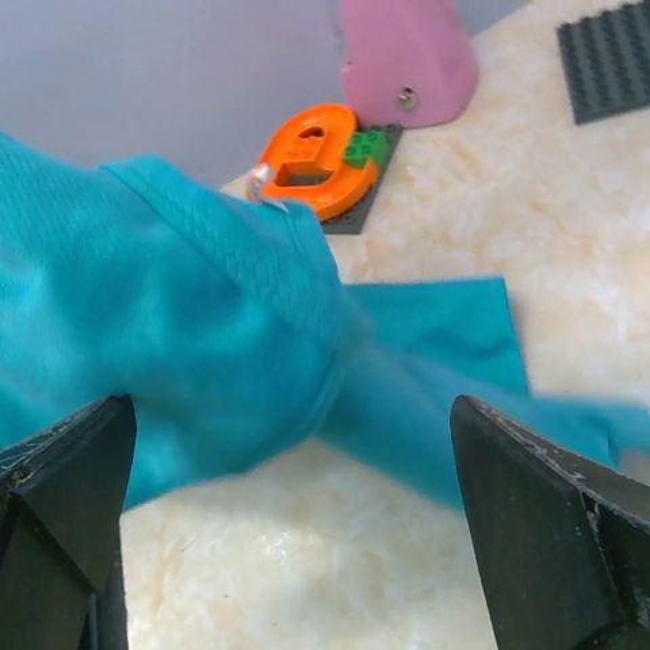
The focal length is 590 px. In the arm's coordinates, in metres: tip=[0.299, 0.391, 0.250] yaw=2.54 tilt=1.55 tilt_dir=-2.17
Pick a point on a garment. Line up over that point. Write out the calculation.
Garment: at (53, 285)
Going straight down, the gripper lands at: (458, 615)
Offset right in the picture ≈ -0.037 m
Offset up in the picture ≈ 0.015 m
Picture right, in the arm's axes = (cos(yaw), sin(yaw)) = (cos(2.54), sin(2.54)) = (-0.824, 0.566)
Picture up, in the arm's axes = (-sin(yaw), cos(yaw)) = (-0.566, -0.824)
Move = offset right * picture right + offset up * picture up = -0.037 * (-0.824, 0.566) + 0.015 * (-0.566, -0.824) = (0.022, -0.033) m
Goal = tip + move = (0.299, 0.391) + (0.022, -0.033) = (0.321, 0.358) m
Length of the move = sqrt(0.022^2 + (-0.033)^2) = 0.040 m
Lined up before moving (within 0.02 m)? 0.040 >= 0.02, so no
